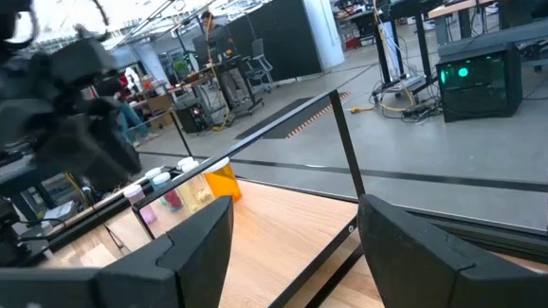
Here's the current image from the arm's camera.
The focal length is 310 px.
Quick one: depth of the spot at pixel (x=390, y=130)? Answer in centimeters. That's 264.9 cm.
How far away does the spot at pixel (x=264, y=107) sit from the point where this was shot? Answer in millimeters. Around 4322 mm.
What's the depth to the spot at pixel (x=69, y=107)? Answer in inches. The spot at pixel (x=69, y=107) sits about 12.0 in away.
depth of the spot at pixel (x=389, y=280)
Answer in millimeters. It's roughly 84 mm from the lens.
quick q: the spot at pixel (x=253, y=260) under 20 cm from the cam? no
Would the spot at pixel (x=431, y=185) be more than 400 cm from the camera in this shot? no
